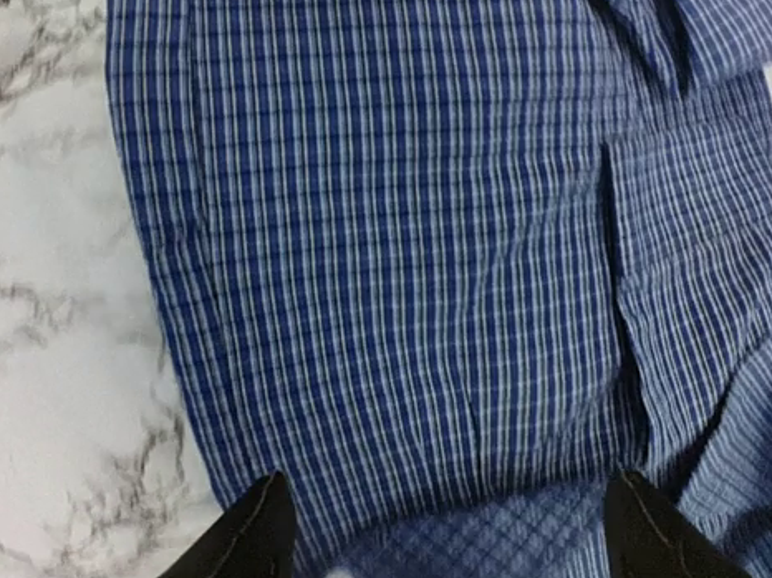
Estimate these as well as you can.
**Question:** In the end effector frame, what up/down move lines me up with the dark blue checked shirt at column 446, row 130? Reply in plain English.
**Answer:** Move 3.6 cm up.

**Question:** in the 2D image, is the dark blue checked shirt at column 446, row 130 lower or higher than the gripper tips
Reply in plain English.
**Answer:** In the 2D image, the dark blue checked shirt at column 446, row 130 appears higher than the gripper tips.

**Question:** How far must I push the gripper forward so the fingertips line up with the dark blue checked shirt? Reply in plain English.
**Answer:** Around 11.5 cm to go.

